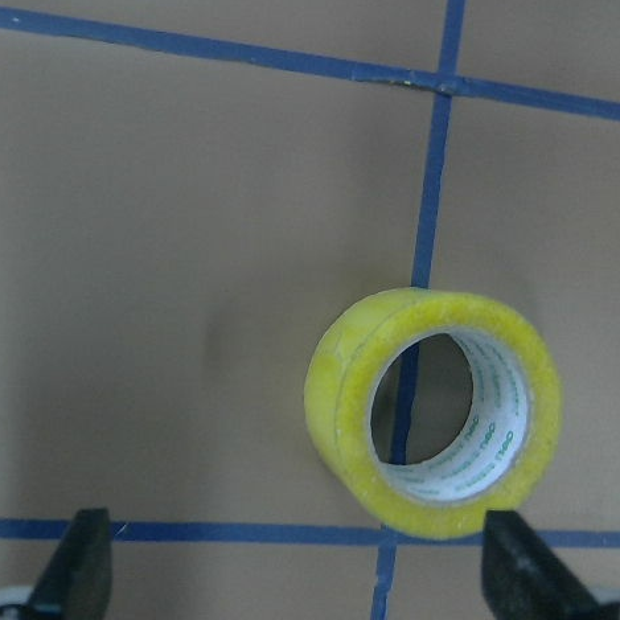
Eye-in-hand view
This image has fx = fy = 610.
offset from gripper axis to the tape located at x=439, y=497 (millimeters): 77 to the right and 45 down
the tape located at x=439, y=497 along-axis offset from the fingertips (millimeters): 119
